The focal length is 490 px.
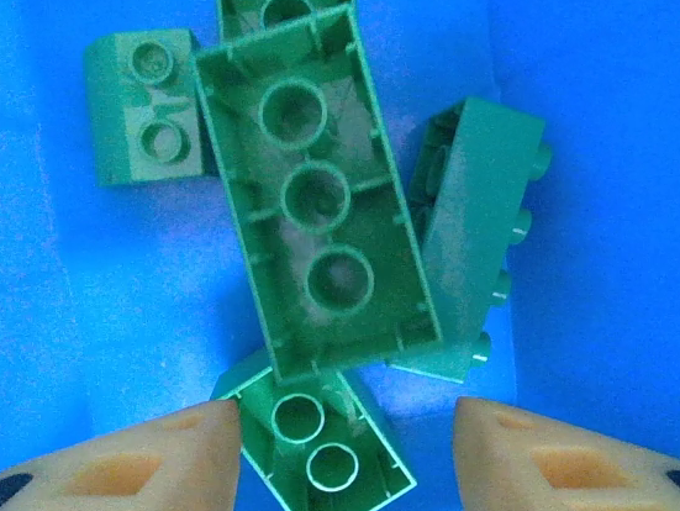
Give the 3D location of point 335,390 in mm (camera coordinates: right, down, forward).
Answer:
(-1, 35, 125)

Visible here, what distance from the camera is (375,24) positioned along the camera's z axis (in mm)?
128

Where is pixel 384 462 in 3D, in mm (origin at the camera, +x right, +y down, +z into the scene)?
(12, 55, 129)

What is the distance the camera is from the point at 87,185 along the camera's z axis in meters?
0.127

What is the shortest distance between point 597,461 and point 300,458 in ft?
0.267

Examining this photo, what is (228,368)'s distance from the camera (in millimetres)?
138

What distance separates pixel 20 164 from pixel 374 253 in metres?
0.088

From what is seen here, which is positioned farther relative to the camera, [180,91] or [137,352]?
[137,352]

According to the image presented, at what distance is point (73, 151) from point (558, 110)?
12.2cm

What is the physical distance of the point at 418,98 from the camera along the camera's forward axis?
0.432ft

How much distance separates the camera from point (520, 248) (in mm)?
135

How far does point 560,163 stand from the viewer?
11.4cm

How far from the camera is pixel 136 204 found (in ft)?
0.425

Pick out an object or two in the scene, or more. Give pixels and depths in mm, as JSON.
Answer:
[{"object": "small upturned green brick", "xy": [319, 452], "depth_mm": 130}]

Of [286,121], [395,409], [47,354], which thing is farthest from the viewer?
[395,409]

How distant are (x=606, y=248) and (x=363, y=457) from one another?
0.262ft

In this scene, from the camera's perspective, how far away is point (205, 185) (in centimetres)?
13.1

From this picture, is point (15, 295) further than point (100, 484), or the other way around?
point (15, 295)
